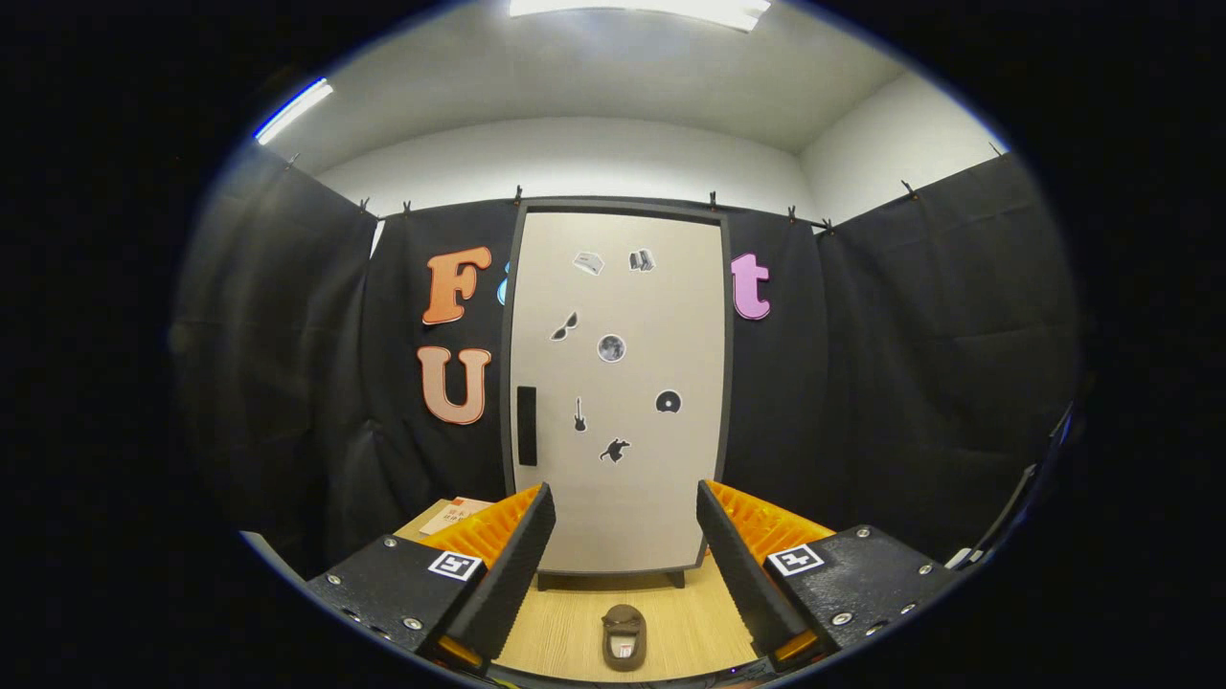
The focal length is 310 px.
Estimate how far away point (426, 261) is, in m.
0.984
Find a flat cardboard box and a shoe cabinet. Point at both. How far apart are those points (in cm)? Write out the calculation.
Flat cardboard box: pixel (454, 515), depth ≈ 61.3 cm
Shoe cabinet: pixel (619, 382), depth ≈ 46.3 cm
Difference in the image plane ≈ 59.0 cm
Depth difference = 61.3 - 46.3 = 15.0 cm
Straight-line distance = √(difference in the image plane² + depth difference²) = √(59.0² + 15.0²) = 60.9 cm
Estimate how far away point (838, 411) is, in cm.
93.6
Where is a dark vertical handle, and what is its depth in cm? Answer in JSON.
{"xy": [526, 425], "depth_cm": 43.7}
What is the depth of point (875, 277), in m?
0.794
